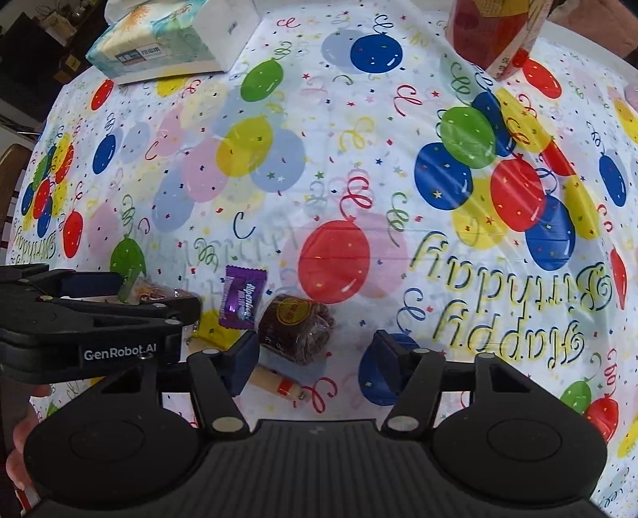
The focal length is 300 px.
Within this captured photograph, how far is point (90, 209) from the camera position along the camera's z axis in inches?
8.87

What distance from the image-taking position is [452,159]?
173 millimetres

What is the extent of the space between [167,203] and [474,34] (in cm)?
26.7

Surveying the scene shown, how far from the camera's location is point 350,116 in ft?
0.621

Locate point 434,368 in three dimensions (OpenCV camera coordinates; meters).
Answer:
(0.035, 0.031, 0.081)

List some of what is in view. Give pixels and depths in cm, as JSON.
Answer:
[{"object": "sausage stick", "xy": [278, 384], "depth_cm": 17.0}]

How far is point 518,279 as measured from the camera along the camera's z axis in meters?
0.158

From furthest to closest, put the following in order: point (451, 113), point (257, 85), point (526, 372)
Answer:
point (257, 85), point (451, 113), point (526, 372)

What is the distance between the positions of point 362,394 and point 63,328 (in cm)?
15.9

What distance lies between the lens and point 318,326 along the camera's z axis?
149 millimetres

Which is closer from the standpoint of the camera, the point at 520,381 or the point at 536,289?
the point at 520,381

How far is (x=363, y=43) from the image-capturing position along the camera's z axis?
0.196 metres

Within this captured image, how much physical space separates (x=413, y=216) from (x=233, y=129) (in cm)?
14.6

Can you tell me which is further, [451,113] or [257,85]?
[257,85]

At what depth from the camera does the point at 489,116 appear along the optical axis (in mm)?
167

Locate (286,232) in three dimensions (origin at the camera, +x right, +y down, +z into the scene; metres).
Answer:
(-0.019, -0.021, 0.187)

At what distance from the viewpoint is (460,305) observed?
0.163 meters

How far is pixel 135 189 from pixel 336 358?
210 mm
